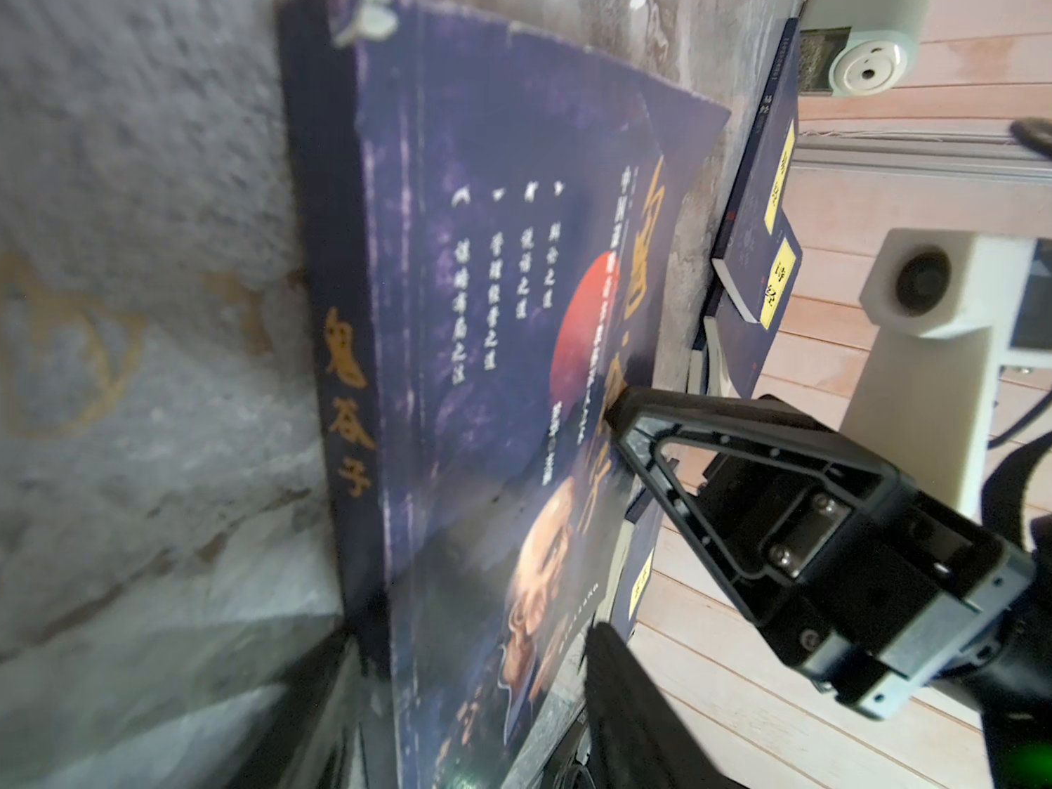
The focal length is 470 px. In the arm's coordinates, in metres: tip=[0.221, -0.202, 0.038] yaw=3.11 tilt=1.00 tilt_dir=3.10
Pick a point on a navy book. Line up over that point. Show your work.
Navy book: pixel (737, 336)
Where the gripper would land: (437, 620)
Error right in the picture ≈ 0.406 m
Error up in the picture ≈ -0.075 m (as if seen from straight overhead; perspective puts the point's pixel above the landing spot)
Picture right, in the arm's axes = (cos(yaw), sin(yaw)) = (cos(3.11), sin(3.11)) = (-1.000, 0.032)
Picture up, in the arm's axes = (-sin(yaw), cos(yaw)) = (-0.032, -1.000)
Move = error right · picture right + error up · picture up = 0.406 · (-1.000, 0.032) + (-0.075) · (-0.032, -1.000) = (-0.404, 0.088) m
Goal = tip + move = (0.221, -0.202) + (-0.404, 0.088) = (-0.183, -0.114) m
Length of the move = √((-0.404)² + 0.088²) = 0.413 m
Already lined up (within 0.02 m)? 0.413 ≥ 0.02, so no
